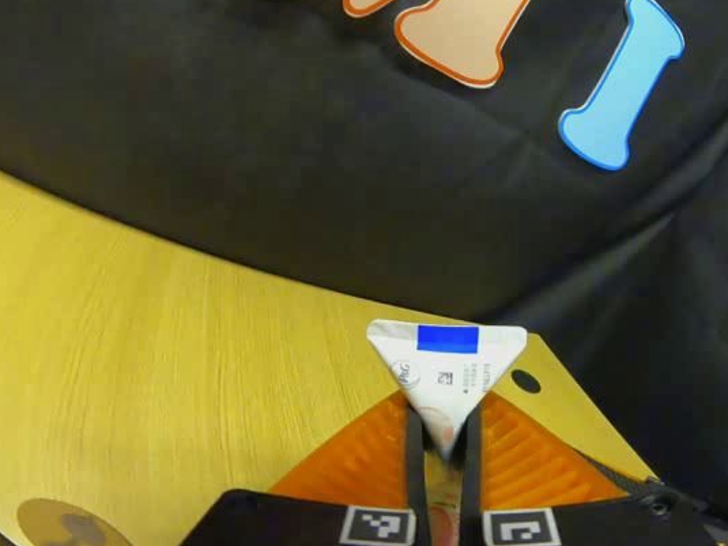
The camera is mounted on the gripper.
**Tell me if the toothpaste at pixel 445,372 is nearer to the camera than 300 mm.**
Yes

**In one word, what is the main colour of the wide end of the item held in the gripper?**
White

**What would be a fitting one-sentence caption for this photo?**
A gripper with orange fingers works over a yellowish wooden surface beside black fabric.

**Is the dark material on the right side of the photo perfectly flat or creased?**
Creased, with folds

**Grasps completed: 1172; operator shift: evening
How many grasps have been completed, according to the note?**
The note says 1172 grasps have been completed.

